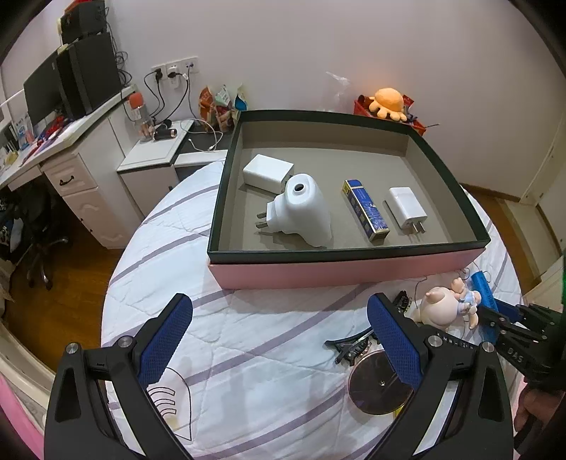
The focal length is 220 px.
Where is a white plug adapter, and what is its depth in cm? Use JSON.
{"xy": [299, 211], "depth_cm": 17.5}
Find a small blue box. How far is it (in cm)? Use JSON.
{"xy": [376, 229], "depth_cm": 20.4}
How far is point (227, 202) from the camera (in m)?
0.206
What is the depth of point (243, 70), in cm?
80.0
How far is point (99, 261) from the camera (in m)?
0.982
